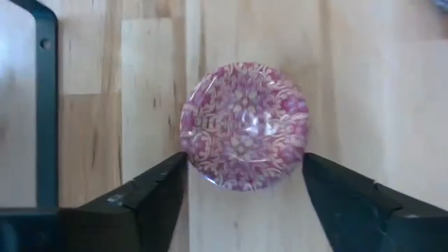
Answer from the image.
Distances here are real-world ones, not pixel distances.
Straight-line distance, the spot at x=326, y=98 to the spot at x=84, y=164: 150 mm.
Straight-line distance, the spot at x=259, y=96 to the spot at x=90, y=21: 117 mm.
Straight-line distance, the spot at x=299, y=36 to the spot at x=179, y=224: 134 mm.
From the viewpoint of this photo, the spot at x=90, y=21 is 138 mm away.
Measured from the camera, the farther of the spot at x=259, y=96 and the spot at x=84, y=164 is the spot at x=84, y=164.
